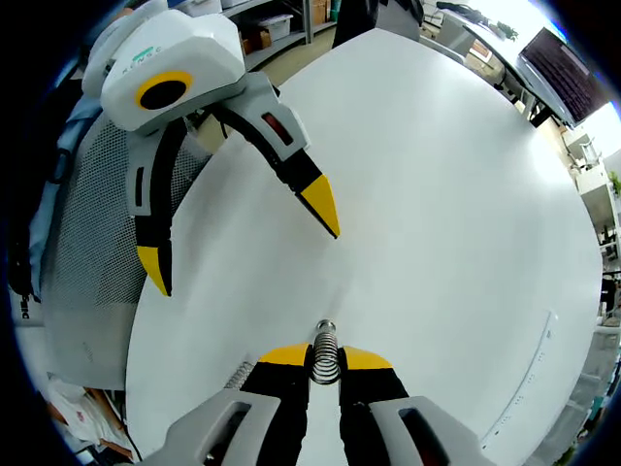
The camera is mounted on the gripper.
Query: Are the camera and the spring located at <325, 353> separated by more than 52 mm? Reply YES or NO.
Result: YES
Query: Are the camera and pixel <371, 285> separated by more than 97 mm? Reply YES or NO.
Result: YES
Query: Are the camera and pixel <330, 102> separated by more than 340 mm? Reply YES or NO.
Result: NO
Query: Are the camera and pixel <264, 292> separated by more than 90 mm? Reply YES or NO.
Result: YES
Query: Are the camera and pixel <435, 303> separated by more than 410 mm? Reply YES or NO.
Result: NO
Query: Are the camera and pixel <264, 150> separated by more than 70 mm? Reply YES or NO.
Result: YES
